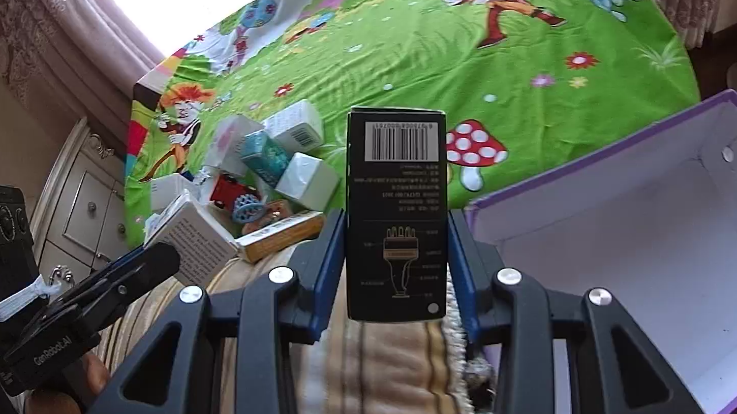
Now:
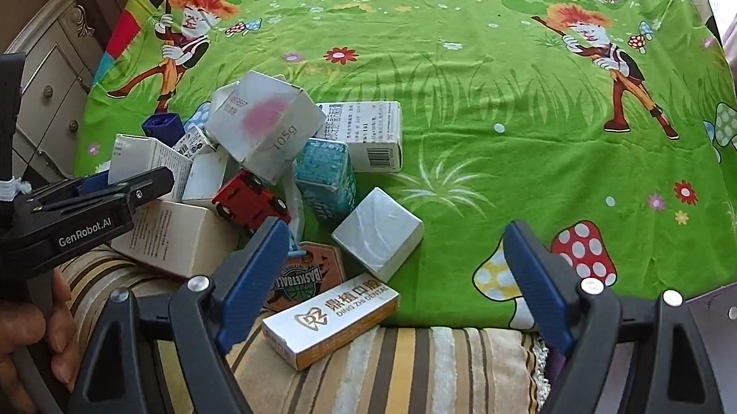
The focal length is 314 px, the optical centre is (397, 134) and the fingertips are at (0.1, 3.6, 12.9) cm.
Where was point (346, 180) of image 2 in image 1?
[269, 150]
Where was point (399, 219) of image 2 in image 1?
[309, 164]
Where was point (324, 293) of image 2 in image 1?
[274, 224]
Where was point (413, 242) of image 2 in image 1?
[327, 178]
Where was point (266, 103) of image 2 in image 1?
[226, 131]
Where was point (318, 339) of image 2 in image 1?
[258, 238]
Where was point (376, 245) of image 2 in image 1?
[298, 184]
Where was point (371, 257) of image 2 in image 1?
[296, 192]
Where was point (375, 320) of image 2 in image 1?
[307, 231]
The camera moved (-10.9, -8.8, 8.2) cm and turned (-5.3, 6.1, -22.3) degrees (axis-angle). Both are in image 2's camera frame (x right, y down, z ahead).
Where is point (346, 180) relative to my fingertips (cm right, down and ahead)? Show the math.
In image 1: (269, 150)
Lens distortion: small
With the camera's turn undone = (269, 150) rotated by (5.3, -6.1, 22.3) degrees = (237, 62)
Parallax in y = 62 - 180 = -118 px
Pixels from centre = 62 - 134 = -72 px
Depth = (focal length * move down - pixels from centre * move ahead) / parallax = (314 * (-8.8) - (-72) * 8.2) / (-118) = (-2763.2 - (-590.4)) / (-118) = -2172.8 / (-118) = 18.4 cm
Right of the camera: about -3.1 cm
Down from the camera: about 2.8 cm
From the fingertips = (right, down, depth) - fingertips = (-3.1, 2.8, 18.4) - (0.1, 3.6, 12.9) = (-3.2, -0.8, 5.5) cm
If I closed now, would that point be between the fingertips? no
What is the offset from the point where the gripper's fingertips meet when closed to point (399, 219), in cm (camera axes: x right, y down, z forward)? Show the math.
In image 1: (309, 164)
Lens distortion: small
With the camera's turn undone = (309, 164) rotated by (5.3, -6.1, 22.3) degrees = (273, 93)
Parallax in x = 273 - 399 = -126 px
Pixels from centre = 273 - 397 = -124 px
Depth = (focal length * move right - pixels from centre * move ahead) / parallax = (314 * (-10.9) - (-124) * 8.2) / (-126) = (-3422.6 - (-1016.8)) / (-126) = -2405.8 / (-126) = 19.1 cm
Right of the camera: about 0.2 cm
Down from the camera: about 5.3 cm
From the fingertips = (right, down, depth) - fingertips = (0.2, 5.3, 19.1) - (0.1, 3.6, 12.9) = (0.1, 1.7, 6.2) cm
If I closed now, would that point be between the fingertips? no
